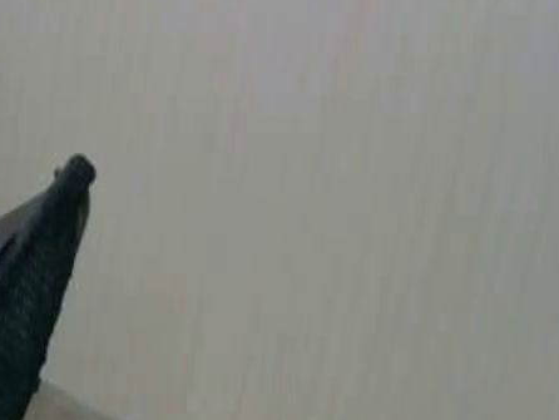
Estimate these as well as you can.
Question: Determine whether the spot at pixel column 186, row 294 or the spot at pixel column 538, row 193 is closer to the camera.
Answer: the spot at pixel column 538, row 193

Question: Please estimate how far the spot at pixel column 538, row 193 lies from the spot at pixel column 410, row 400.
Answer: 11.3 in

Question: I need the actual distance from the spot at pixel column 186, row 294 to the spot at pixel column 535, row 281, not the on-screen one.
Answer: 20.6 in

Question: In this picture, how far from the camera is the spot at pixel column 528, row 147?
Answer: 32.3 in

Question: What's the z-distance of the spot at pixel column 535, row 281 from the camera?
Answer: 32.7 in

Question: camera to the spot at pixel column 410, row 400 distance pls
Answer: 35.2 in

